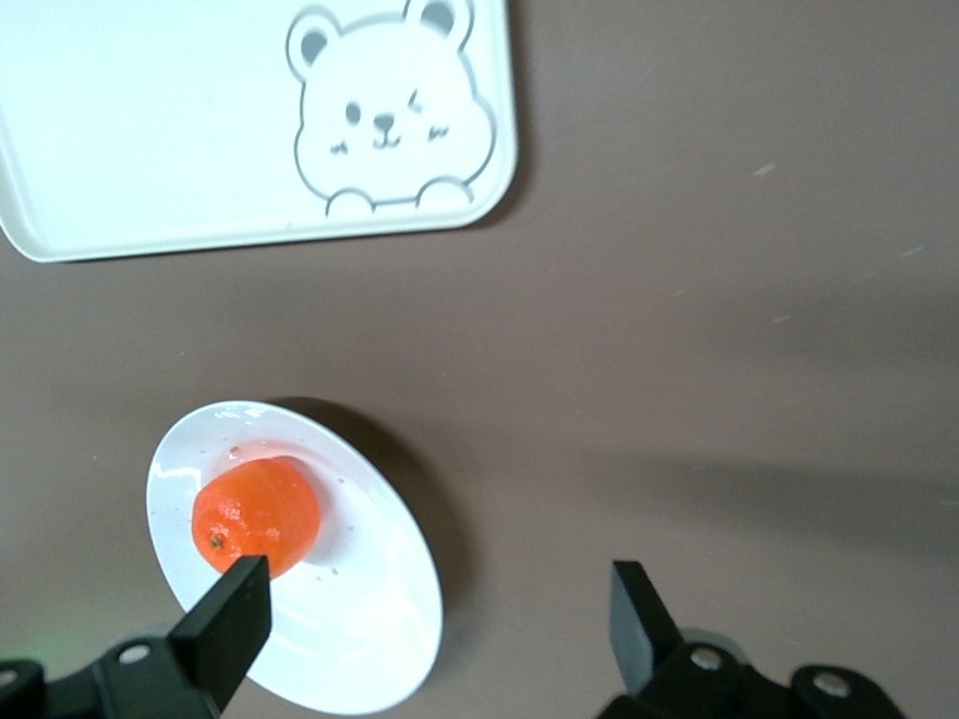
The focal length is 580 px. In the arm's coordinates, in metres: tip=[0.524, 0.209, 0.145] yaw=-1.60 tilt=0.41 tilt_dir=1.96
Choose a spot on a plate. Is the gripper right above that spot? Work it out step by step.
Plate: pixel (351, 647)
Spot straight below the gripper: (569, 400)
Offset right in the picture ≈ -0.142 m
Offset up in the picture ≈ -0.191 m
Picture right, in the arm's axes = (cos(yaw), sin(yaw)) = (cos(-1.60), sin(-1.60)) = (-0.029, -1.000)
Picture up, in the arm's axes = (-sin(yaw), cos(yaw)) = (1.000, -0.029)
Move = offset right × picture right + offset up × picture up = -0.142 × (-0.029, -1.000) + (-0.191) × (1.000, -0.029) = (-0.187, 0.148) m
New position = tip + move = (0.524, 0.209) + (-0.187, 0.148) = (0.337, 0.357) m
Distance to move = √((-0.187)² + 0.148²) = 0.238 m
Lined up (within 0.02 m)? 0.238 ≥ 0.02, so no
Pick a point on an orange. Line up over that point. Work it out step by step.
Orange: pixel (258, 508)
Spot straight below the gripper: (569, 400)
Offset right in the picture ≈ -0.171 m
Offset up in the picture ≈ -0.071 m
Picture right, in the arm's axes = (cos(yaw), sin(yaw)) = (cos(-1.60), sin(-1.60)) = (-0.029, -1.000)
Picture up, in the arm's axes = (-sin(yaw), cos(yaw)) = (1.000, -0.029)
Move = offset right × picture right + offset up × picture up = -0.171 × (-0.029, -1.000) + (-0.071) × (1.000, -0.029) = (-0.066, 0.173) m
New position = tip + move = (0.524, 0.209) + (-0.066, 0.173) = (0.458, 0.382) m
Distance to move = √((-0.066)² + 0.173²) = 0.185 m
Already lined up (within 0.02 m)? 0.185 ≥ 0.02, so no
